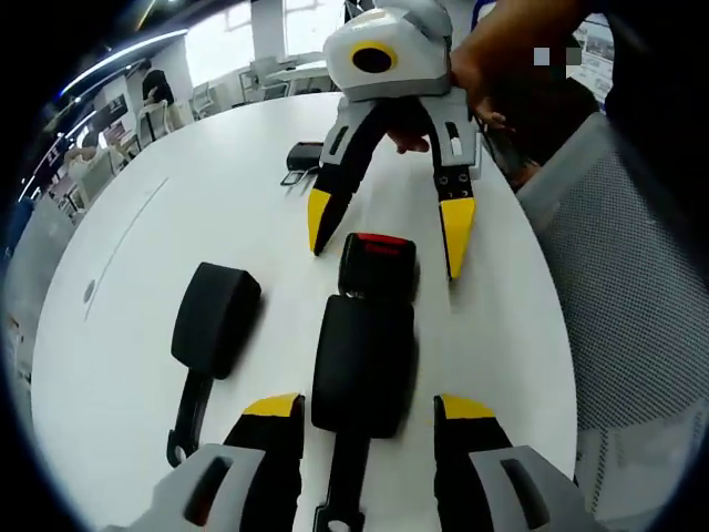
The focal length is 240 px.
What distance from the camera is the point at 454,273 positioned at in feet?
0.459

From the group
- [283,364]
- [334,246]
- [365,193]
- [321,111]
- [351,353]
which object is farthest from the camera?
[321,111]

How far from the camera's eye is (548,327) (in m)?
0.153

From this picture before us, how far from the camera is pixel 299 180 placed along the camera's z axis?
9.27 inches

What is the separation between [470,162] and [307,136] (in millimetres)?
292

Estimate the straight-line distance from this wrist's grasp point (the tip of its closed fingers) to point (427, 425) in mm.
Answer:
43

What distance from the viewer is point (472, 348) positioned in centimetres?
14.6

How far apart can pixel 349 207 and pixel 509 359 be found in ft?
0.620

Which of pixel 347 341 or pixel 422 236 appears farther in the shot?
pixel 422 236

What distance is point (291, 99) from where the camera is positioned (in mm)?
486

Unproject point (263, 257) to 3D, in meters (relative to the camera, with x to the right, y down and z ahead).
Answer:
(-0.087, -0.023, 0.183)

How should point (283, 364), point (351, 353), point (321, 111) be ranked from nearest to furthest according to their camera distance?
point (351, 353) → point (283, 364) → point (321, 111)

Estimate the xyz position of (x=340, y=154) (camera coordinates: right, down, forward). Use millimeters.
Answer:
(-19, -94, 149)

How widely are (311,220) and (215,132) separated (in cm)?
50.3

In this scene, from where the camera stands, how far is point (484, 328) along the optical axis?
0.504ft

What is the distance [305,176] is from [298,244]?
104 millimetres

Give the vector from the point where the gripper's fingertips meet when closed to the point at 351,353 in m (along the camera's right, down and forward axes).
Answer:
(-0.011, -0.024, 0.001)

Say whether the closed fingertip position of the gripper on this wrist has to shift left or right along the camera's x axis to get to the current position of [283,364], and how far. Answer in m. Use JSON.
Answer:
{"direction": "left", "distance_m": 0.058}

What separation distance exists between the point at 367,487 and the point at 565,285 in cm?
25.6

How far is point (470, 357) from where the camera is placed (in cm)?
14.3

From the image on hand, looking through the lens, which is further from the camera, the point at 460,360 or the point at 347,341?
the point at 460,360

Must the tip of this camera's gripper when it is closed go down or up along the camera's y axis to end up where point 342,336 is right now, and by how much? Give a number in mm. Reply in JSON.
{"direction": "up", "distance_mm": 32}

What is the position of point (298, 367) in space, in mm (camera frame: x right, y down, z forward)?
(-43, 52, 139)

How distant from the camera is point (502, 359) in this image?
0.141m

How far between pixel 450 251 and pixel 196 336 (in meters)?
0.171

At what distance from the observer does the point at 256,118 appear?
403 mm

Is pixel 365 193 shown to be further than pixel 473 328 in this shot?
Yes
